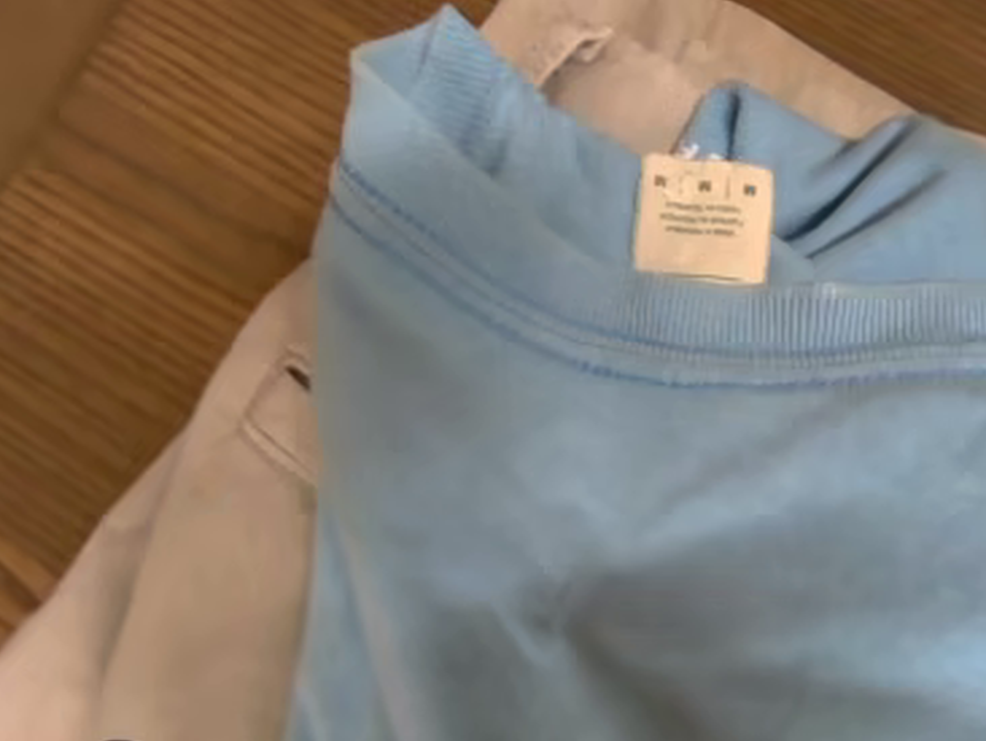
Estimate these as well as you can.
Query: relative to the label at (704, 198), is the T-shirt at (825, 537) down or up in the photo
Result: Down
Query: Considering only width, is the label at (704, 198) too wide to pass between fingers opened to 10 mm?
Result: Yes
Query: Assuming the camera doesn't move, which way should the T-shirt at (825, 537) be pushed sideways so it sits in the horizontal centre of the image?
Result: Left
